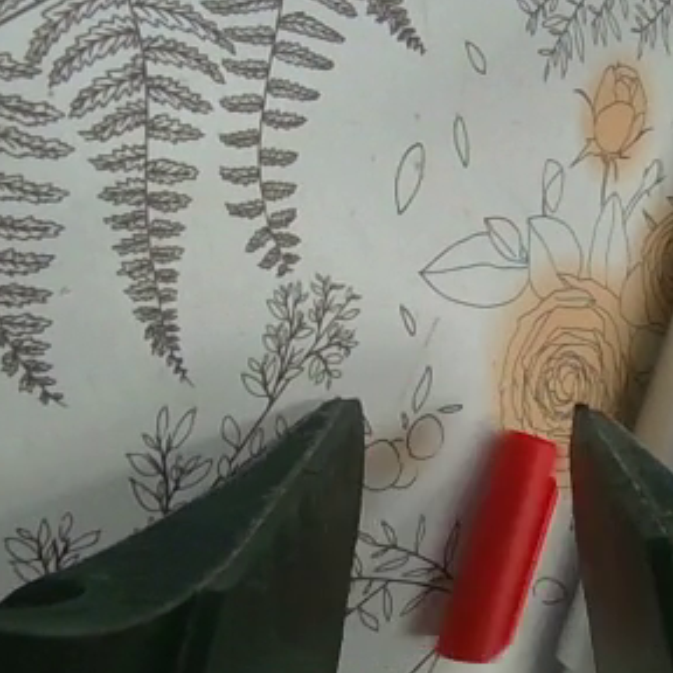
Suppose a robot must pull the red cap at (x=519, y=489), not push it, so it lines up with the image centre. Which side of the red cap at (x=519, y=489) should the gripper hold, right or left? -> left
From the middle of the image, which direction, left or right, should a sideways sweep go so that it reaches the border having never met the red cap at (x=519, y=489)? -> left
